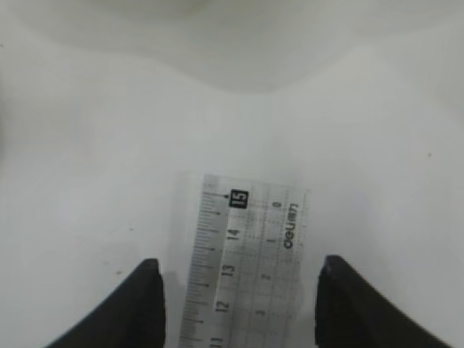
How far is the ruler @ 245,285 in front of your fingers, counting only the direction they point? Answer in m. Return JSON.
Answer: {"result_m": 0.006}
